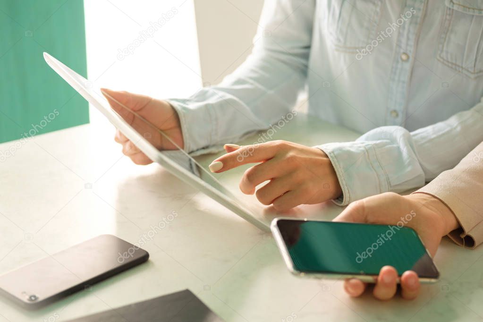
Question: whats closer to the camera pixel (97, 182) or the smartphone in hand at (350, 250)
Answer: smartphone in hand at (350, 250)

Question: Depth check: is pixel (369, 100) in front of the tablet from the camera's point of view? Reply YES or NO.
Answer: NO

Question: How far away does pixel (108, 215) sit from the point where this was shot? (Unit: mm) Leave out the unit.
Answer: 790

Question: How far away from the viewer does pixel (473, 72) sit? (Unit: mm) Leave out the unit.
Answer: 929

